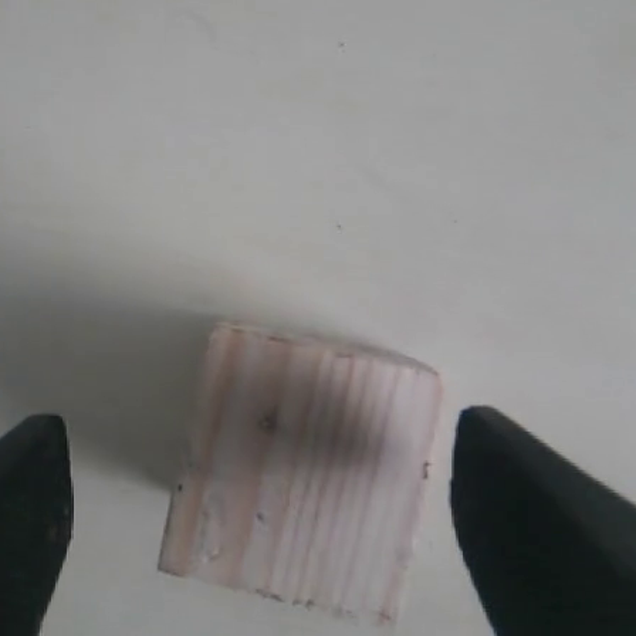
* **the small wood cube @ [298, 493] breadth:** 4.6cm
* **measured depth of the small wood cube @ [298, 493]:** 13.6cm
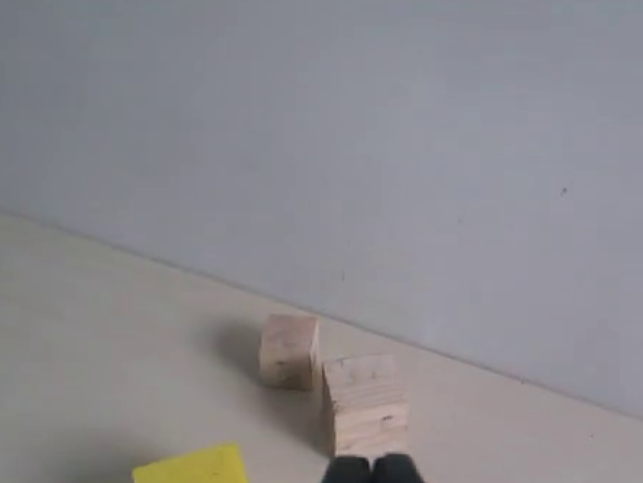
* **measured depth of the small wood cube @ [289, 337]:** 52.5cm
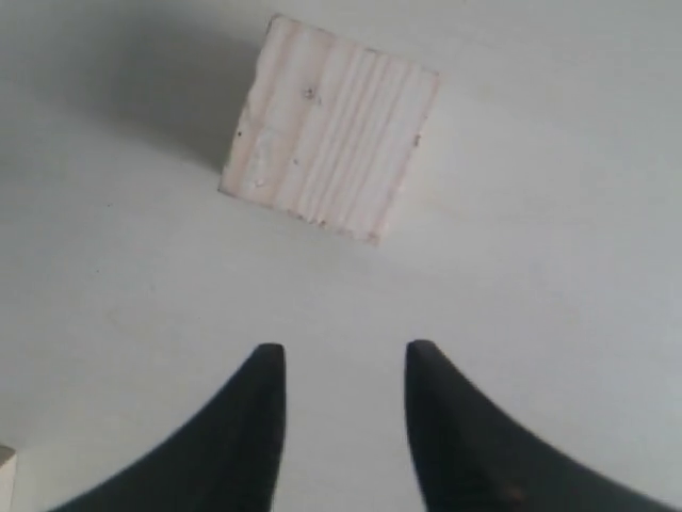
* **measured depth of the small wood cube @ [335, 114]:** 14.1cm
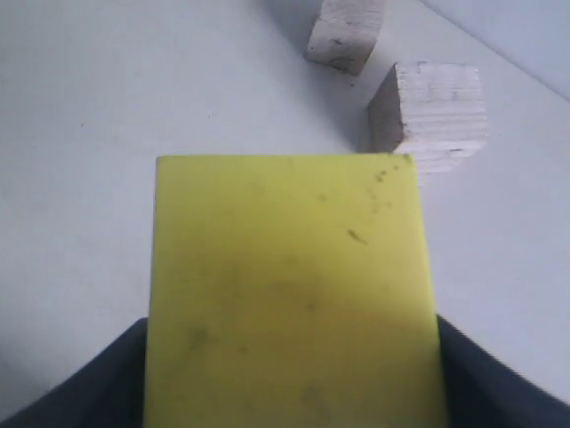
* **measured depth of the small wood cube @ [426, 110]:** 26.7cm
